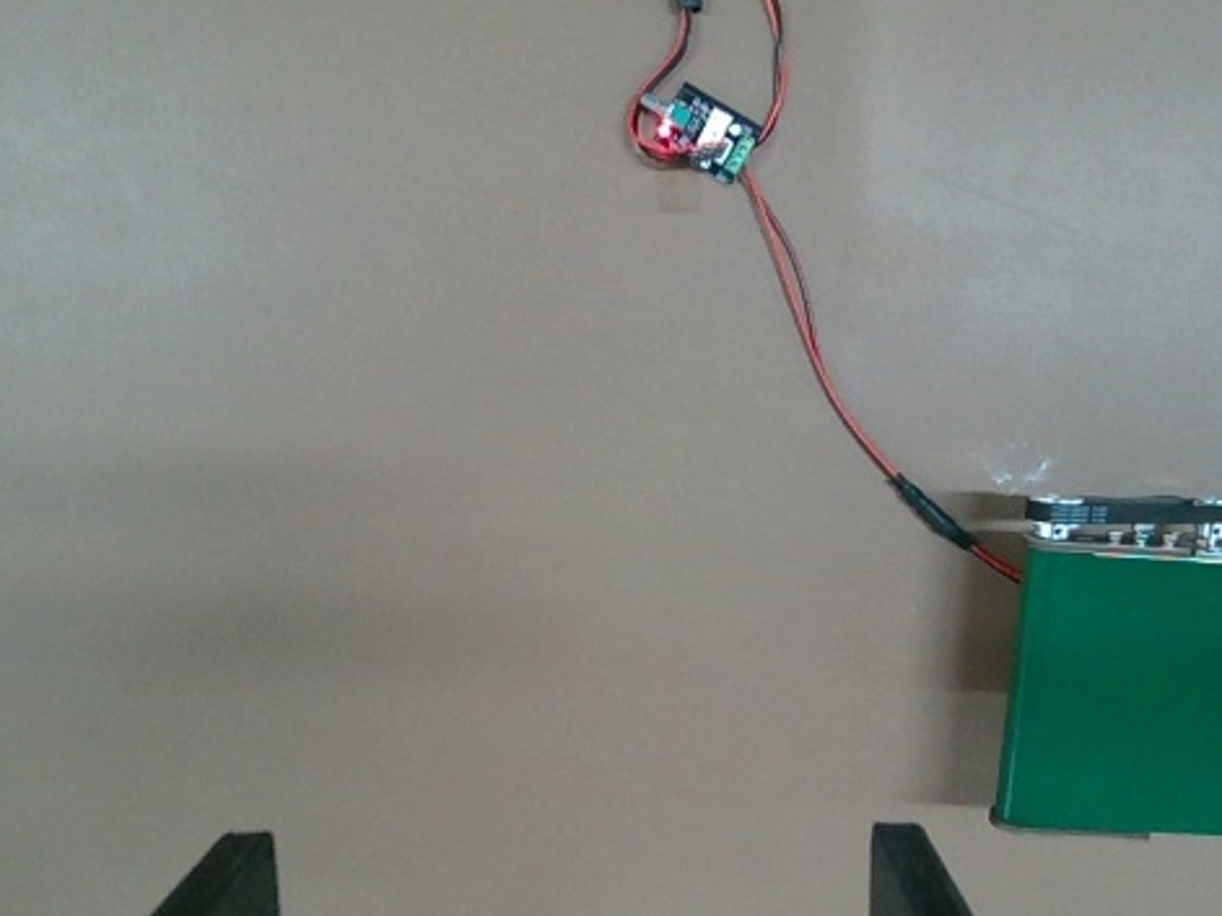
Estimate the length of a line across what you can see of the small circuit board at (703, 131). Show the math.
Physical span ≈ 4.8 cm
Endpoints: (667, 110), (745, 157)
Span in the image = √((745 − 667)² + (157 − 110)²) = 91 px
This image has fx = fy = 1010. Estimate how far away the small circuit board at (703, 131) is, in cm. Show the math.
Distance from the camera = focal length × physical span / span in the image = 1010 × 4.8 / 91 = 53.3 cm
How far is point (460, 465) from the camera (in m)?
0.566
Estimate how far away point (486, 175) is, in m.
0.543
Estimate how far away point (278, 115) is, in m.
0.537
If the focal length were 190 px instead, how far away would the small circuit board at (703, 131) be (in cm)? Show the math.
Distance from the camera = focal length × physical span / span in the image = 190 × 4.8 / 91 = 10.0 cm
